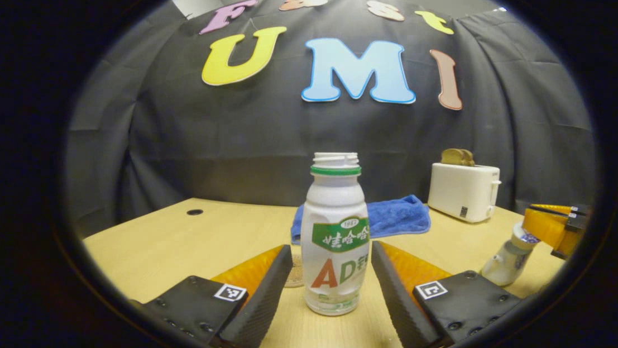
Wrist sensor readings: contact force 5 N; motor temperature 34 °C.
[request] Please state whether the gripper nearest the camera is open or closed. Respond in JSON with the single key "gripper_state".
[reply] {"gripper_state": "open"}
[request] From where this photo was taken, how far away is the desk near <192, 243>?
[reply] About 305 mm.
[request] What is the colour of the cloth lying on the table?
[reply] Blue.
[request] Tell me the distance between the spot near <293, 276> and the desk near <192, 243>.
[reply] Roughly 247 mm in a straight line.
[request] The point at <466, 166> vs the point at <301, 90>, which is nearer the lens?
[reply] That would be the point at <466, 166>.
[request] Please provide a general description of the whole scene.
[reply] A white plastic bottle with a green and white label stands on a light wooden table between the two fingers of a gripper. Behind it are a blue cloth and a white toaster holding bread, while another bottle is near an orange and black device at the right. Colourful letters are displayed on a dark fabric backdrop.
[request] Can you tell how far the spot near <293, 276> is from the camera?
[reply] Roughly 225 mm.
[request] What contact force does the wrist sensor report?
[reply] The wrist sensor reports a contact force of 5 N.
